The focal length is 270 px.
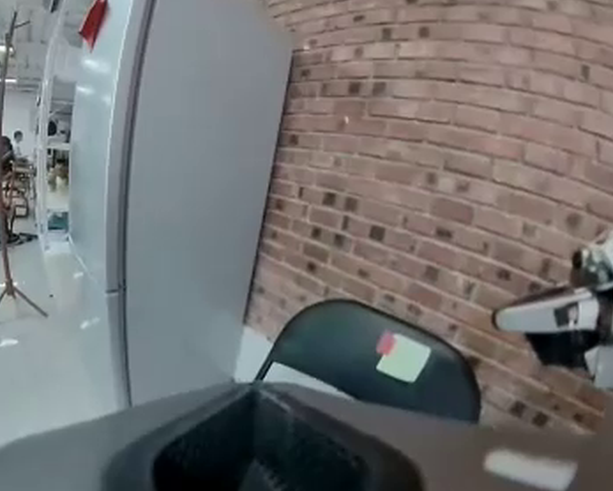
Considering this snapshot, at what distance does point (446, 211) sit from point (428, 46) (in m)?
0.448

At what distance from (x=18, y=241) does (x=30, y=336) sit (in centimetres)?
167.5

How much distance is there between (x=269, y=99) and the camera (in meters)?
0.788

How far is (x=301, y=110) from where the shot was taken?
87.4 centimetres

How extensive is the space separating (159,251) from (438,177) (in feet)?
2.486

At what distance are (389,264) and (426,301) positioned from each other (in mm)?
144

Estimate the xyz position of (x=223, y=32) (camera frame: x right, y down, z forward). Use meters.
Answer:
(-0.191, -0.564, 0.574)

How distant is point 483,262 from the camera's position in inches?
25.06

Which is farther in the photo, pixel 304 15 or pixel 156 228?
pixel 304 15

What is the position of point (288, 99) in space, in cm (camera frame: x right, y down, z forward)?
(-4.8, -52.1, 89.6)

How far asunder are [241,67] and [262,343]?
99.3 cm

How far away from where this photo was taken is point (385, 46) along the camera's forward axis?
0.691 metres

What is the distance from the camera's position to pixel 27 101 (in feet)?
8.447

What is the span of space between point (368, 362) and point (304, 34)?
103.5cm

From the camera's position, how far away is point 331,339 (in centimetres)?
56.9

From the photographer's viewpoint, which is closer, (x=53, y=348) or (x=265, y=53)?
(x=265, y=53)

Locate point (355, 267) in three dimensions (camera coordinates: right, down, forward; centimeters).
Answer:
(15.2, 6.7, 83.1)

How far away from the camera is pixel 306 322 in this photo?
1.946 ft

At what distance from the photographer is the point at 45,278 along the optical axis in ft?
4.739

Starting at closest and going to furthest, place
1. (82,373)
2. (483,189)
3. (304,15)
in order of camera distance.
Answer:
(483,189) → (304,15) → (82,373)

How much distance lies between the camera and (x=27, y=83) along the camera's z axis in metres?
2.548

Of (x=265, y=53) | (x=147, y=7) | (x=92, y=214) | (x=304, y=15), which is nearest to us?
(x=147, y=7)

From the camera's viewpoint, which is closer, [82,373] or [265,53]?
[265,53]
